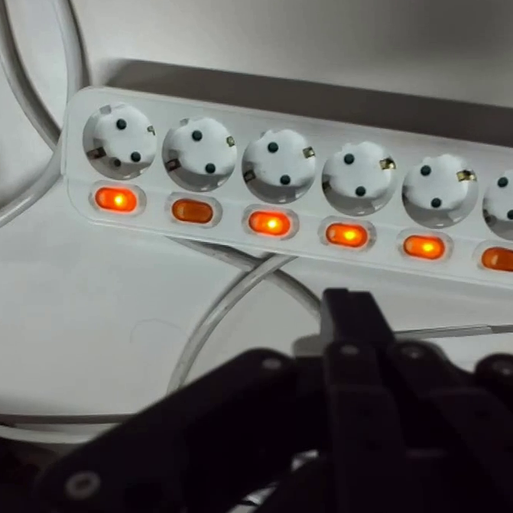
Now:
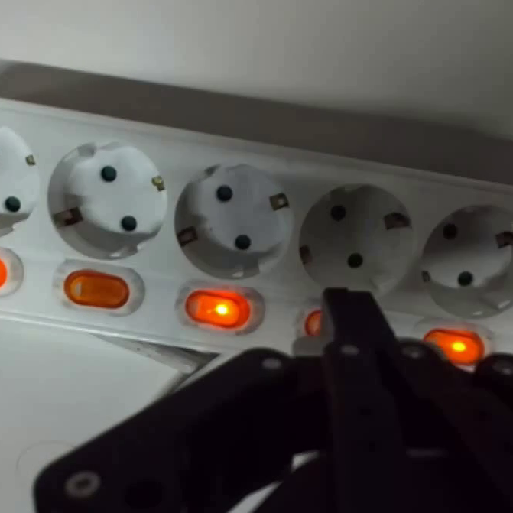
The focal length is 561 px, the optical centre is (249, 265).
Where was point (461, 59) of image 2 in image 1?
[439, 47]
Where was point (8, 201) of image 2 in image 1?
[133, 155]
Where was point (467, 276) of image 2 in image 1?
[437, 201]
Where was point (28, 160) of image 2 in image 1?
[149, 129]
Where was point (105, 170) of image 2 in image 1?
[194, 133]
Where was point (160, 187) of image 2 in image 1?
[231, 144]
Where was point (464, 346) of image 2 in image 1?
[431, 247]
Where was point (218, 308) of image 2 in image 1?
[269, 222]
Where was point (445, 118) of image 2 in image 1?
[428, 90]
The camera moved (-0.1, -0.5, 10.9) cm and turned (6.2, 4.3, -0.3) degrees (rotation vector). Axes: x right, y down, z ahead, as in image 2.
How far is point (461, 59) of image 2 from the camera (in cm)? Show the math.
In image 1: (439, 47)
Lens distortion: small
Corrected for the turn = (439, 47) rotated by (-6.2, -4.3, 0.3) degrees = (388, 119)
Shift in x = 388 - 461 = -73 px
Pixels from centre = 388 - 249 = 139 px
Depth = (focal length · move right - pixels from centre · move ahead) / shift = (561 · (-0.1) - 139 · 10.9) / (-73) = (-56.1 - 1515.1) / (-73) = -1571.2 / (-73) = 21.5 cm
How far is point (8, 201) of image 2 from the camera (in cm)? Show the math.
In image 1: (133, 155)
Lens distortion: small
Corrected for the turn = (133, 155) rotated by (-6.2, -4.3, 0.3) degrees = (91, 215)
Shift in x = 91 - 8 = 83 px
Pixels from centre = 91 - 249 = -158 px
Depth = (focal length · move right - pixels from centre · move ahead) / shift = (561 · (-0.1) - (-158) · 10.9) / 83 = (-56.1 - (-1722.2)) / 83 = 1666.1 / 83 = 20.1 cm
